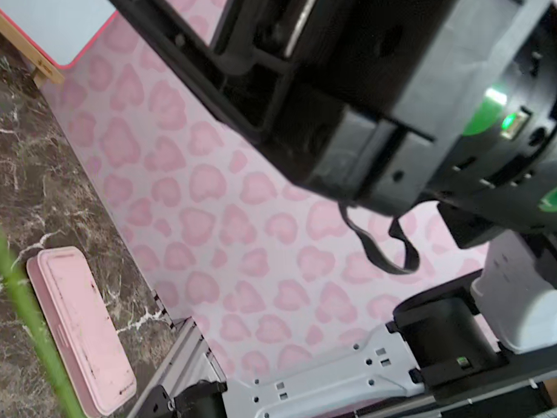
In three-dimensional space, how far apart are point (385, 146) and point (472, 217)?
Around 11.2 centimetres.
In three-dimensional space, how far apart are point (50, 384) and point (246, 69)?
Around 43.1 centimetres.
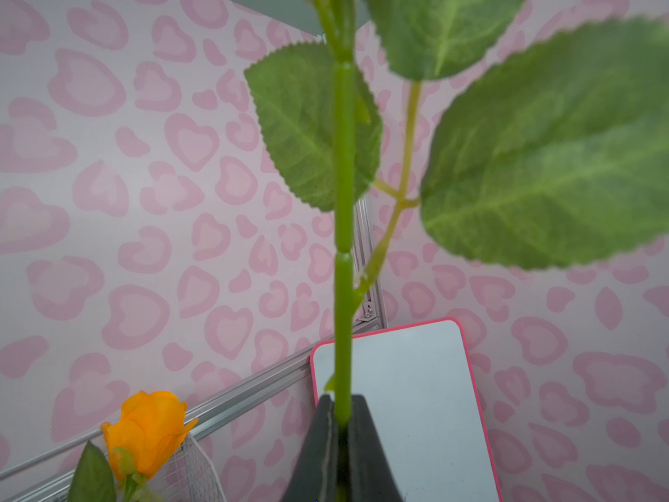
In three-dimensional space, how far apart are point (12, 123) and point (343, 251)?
Around 42.6 centimetres.
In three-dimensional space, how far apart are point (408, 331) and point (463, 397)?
Around 14.2 centimetres.
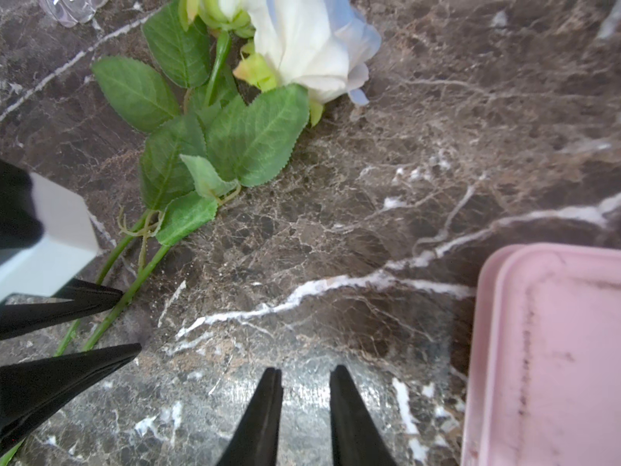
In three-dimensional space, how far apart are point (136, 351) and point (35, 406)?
Around 6.1 centimetres.
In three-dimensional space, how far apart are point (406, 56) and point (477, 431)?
Around 17.9 centimetres.
